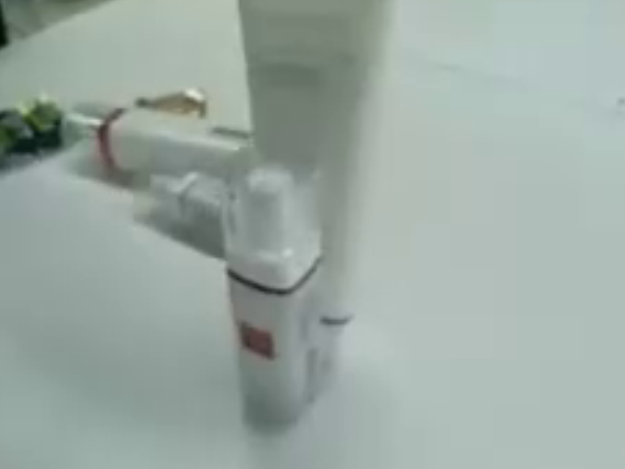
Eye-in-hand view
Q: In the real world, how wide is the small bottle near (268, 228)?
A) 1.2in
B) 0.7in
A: A) 1.2in
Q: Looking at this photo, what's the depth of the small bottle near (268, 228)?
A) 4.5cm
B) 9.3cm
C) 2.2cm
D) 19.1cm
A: D) 19.1cm
